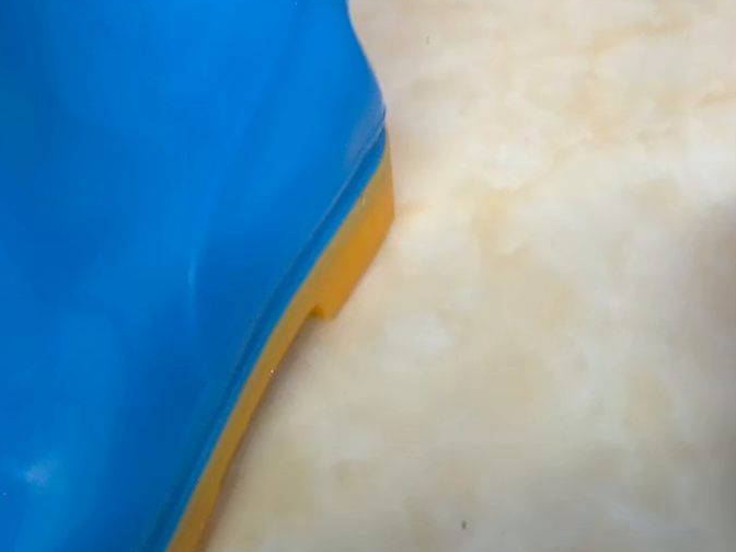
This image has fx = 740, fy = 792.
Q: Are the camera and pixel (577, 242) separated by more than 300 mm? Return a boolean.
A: False
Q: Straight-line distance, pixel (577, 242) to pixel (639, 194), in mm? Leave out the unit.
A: 35
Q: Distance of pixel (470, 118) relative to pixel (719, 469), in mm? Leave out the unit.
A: 163
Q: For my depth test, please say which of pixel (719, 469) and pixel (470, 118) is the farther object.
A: pixel (470, 118)
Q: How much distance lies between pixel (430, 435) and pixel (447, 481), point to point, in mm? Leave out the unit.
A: 14
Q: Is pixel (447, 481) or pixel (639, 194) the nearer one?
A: pixel (447, 481)
